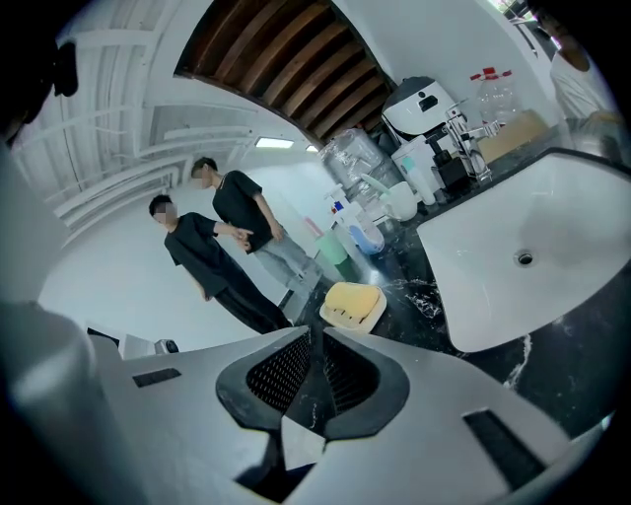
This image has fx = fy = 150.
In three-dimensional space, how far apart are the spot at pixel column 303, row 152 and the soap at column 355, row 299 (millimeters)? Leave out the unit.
4714
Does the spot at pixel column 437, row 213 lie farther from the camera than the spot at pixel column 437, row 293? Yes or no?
yes
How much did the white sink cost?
The photo can't show what the sink cost.
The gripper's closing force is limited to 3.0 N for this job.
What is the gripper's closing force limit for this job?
The closing force limit is 3.0 N.
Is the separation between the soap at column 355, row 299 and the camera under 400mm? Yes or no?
yes
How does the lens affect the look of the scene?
Strong fisheye distortion with dark corners.
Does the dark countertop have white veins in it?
Yes, it does.
